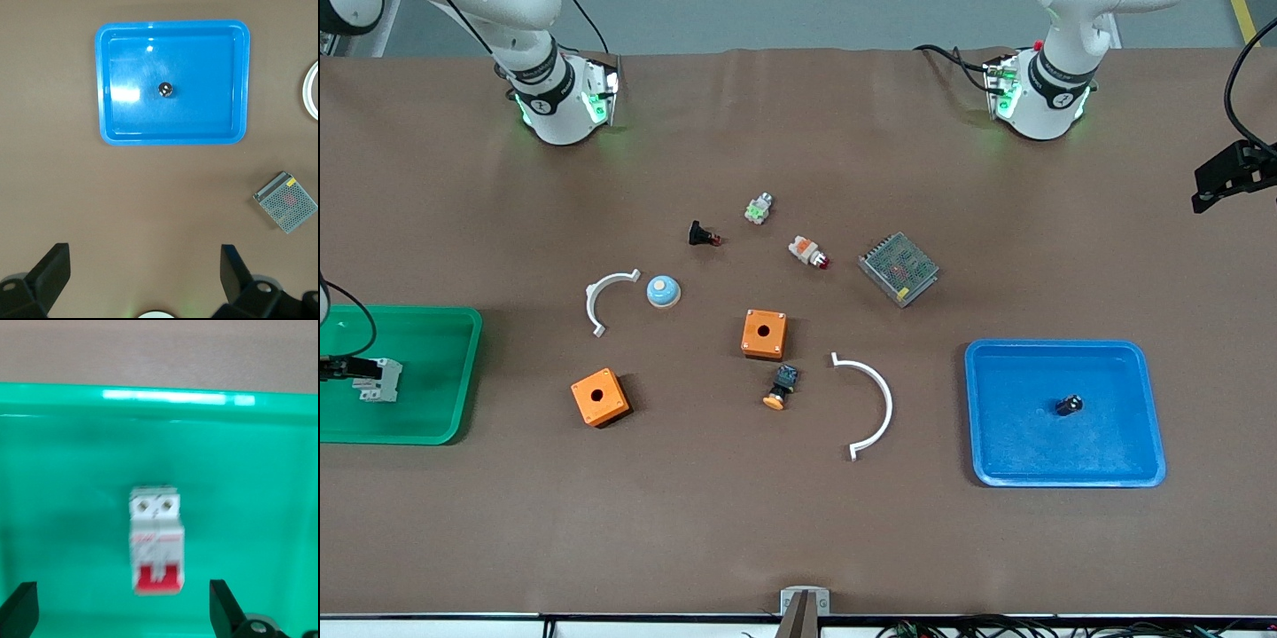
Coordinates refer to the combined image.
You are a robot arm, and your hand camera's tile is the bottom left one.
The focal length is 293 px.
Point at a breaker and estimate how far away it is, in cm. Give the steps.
Location: (157, 540)
Edge pixels: (129, 540), (183, 540)
Size in pixels = 183 − 129 = 54 px
Real size ≈ 3.6 cm
Distance from the camera = focal length × real size / size in pixels = 293 × 3.6 / 54 = 19.5 cm
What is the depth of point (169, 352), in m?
0.228
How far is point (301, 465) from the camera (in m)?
0.250
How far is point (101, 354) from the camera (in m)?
0.228
